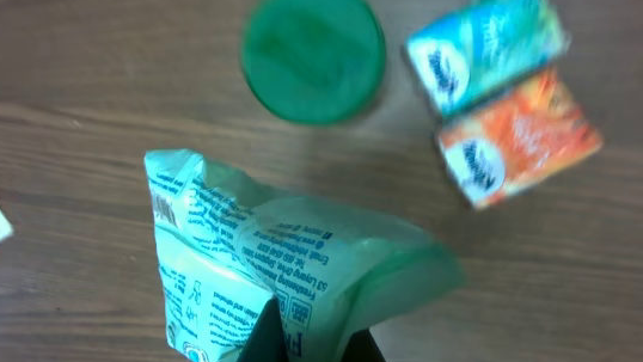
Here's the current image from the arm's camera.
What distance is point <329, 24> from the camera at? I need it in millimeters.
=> 168
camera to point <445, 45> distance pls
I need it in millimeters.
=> 212
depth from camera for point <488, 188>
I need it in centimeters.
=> 22.2
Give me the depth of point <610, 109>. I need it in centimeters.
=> 22.6
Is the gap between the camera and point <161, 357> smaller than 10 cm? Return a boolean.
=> False
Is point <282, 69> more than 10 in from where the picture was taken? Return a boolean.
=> False
